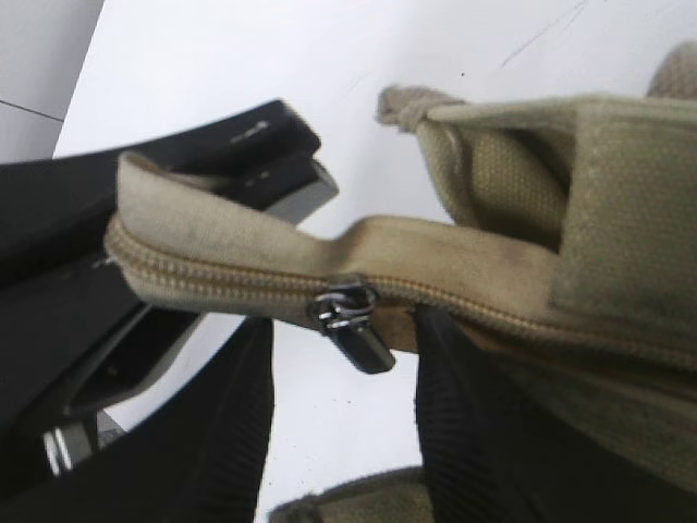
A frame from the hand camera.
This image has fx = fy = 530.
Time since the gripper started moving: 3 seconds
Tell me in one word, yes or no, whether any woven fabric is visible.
Yes

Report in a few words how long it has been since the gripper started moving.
3 seconds

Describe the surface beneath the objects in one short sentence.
The objects are above a plain white surface with a few dark scuff marks.

The tan zipper seen at 219,284 and the surface at 643,43: which one is nearer to the camera?
The tan zipper seen at 219,284

Need depth of the surface at 143,104 from the camera.
426mm

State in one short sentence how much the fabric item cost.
I can't tell what it cost from the photo.

how far the surface at 337,97 from the tan zipper seen at 219,284
248mm

